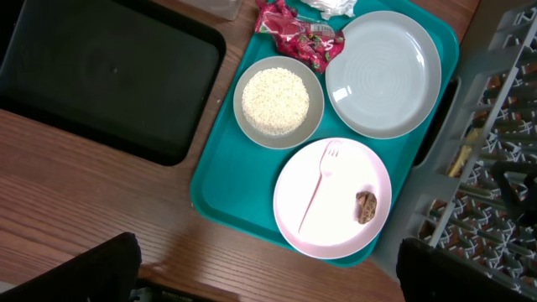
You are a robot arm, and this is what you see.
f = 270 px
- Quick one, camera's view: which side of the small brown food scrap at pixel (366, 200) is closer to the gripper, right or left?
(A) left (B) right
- A
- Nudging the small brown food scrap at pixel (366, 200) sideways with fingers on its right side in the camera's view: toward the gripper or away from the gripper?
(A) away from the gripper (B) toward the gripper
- B
